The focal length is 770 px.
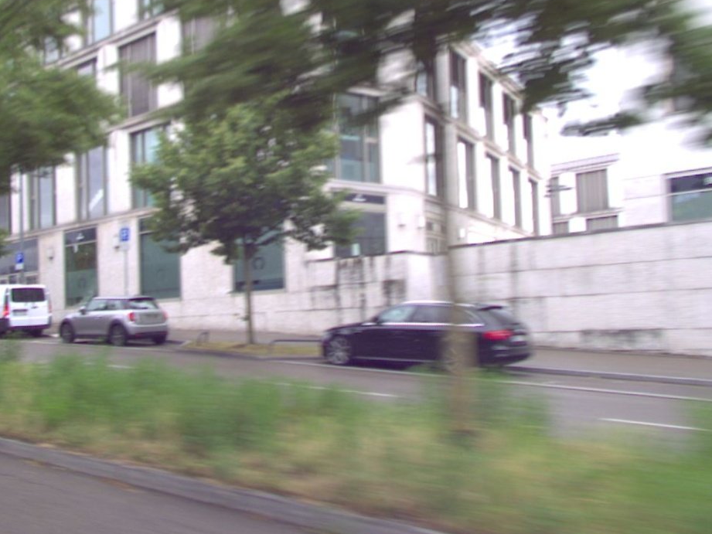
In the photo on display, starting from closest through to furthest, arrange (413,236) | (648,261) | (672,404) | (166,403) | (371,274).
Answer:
(166,403)
(672,404)
(648,261)
(371,274)
(413,236)

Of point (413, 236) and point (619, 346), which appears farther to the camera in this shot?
point (413, 236)

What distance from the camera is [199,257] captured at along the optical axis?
30006 mm

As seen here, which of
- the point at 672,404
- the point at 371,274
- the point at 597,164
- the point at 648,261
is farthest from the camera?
the point at 597,164

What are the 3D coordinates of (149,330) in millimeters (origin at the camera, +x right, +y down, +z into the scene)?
(-5923, 1774, 21592)

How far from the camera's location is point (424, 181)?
32.0 meters

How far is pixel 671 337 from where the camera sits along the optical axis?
789 inches

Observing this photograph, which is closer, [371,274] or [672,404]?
[672,404]

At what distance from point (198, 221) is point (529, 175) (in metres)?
32.6

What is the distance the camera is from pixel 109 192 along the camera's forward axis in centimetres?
3419

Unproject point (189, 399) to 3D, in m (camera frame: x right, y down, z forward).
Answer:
(-1.59, 1.23, 7.20)

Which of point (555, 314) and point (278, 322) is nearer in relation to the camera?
point (555, 314)

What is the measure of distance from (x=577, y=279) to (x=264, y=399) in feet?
53.4

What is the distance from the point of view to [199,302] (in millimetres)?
29863

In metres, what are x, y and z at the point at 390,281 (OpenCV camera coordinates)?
(1.06, 0.45, 24.78)

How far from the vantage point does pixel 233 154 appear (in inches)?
707

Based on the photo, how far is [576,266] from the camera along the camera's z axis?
21.5 m

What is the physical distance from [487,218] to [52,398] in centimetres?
3281

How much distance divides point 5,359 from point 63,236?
2741 centimetres

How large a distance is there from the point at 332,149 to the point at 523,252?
6808 mm

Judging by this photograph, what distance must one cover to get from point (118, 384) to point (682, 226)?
1591 centimetres

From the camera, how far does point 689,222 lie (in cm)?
1994

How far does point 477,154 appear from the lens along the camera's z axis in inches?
1535
